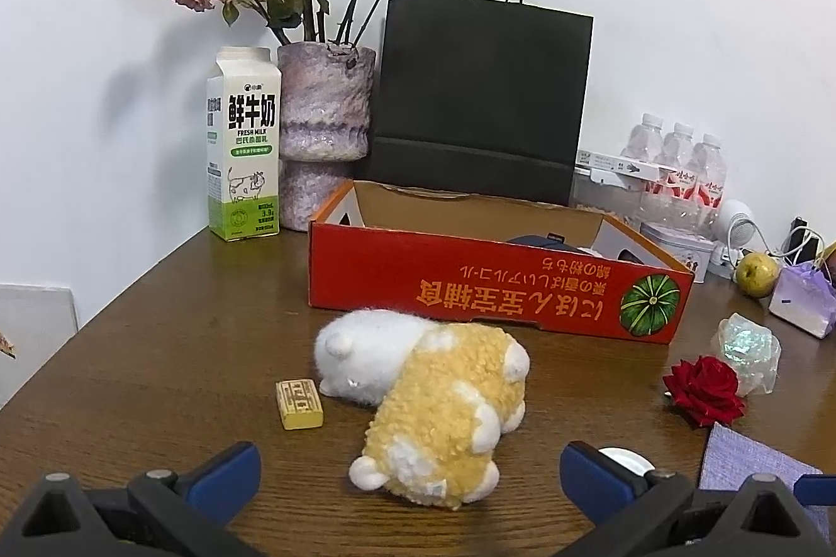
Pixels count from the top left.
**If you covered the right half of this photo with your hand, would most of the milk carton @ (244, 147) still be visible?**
yes

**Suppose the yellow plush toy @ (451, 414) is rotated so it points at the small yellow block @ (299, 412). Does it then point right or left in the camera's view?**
left

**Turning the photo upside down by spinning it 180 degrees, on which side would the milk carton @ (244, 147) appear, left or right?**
right

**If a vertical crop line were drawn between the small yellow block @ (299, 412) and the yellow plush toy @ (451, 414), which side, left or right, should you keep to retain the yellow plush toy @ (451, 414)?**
right

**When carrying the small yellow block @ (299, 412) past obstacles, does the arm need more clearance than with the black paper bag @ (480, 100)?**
no

